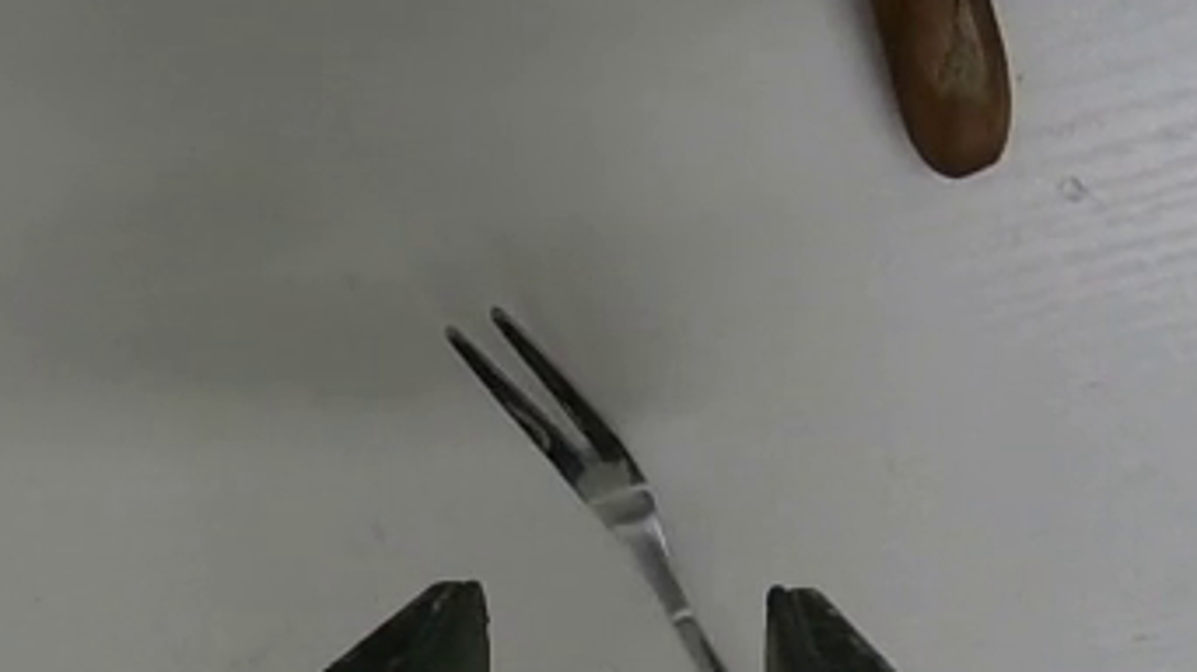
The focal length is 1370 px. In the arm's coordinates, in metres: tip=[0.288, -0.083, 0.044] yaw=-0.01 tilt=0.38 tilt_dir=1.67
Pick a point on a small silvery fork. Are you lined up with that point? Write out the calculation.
Small silvery fork: at (621, 502)
Where the gripper would land: (633, 465)
Gap right in the image ≈ -0.002 m
Gap up in the image ≈ -0.006 m
Image right, in the arm's axes = (cos(yaw), sin(yaw)) = (cos(-0.01), sin(-0.01)) = (1.000, -0.010)
Image up, in the arm's axes = (-sin(yaw), cos(yaw)) = (0.010, 1.000)
Move = gap right × image right + gap up × image up = -0.002 × (1.000, -0.010) + (-0.006) × (0.010, 1.000) = (-0.002, -0.006) m
Goal = tip + move = (0.288, -0.083) + (-0.002, -0.006) = (0.286, -0.089) m
Distance to move = √((-0.002)² + (-0.006)²) = 0.006 m
Lined up (within 0.02 m)? 0.006 < 0.02, so yes
